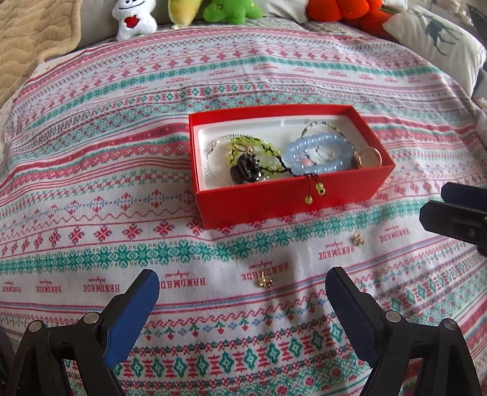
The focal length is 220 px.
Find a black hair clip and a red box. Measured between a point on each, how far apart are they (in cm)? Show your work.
Black hair clip: pixel (245, 172), depth ≈ 16.3 cm
Red box: pixel (274, 204), depth ≈ 18.2 cm
Difference across the image ≈ 3.3 cm
Depth difference = 18.2 - 16.3 = 1.9 cm
Straight-line distance = √(difference across the image² + depth difference²) = √(3.3² + 1.9²) = 3.8 cm
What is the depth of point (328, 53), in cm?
35.4
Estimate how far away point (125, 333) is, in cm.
7.0
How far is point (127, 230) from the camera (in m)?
0.18
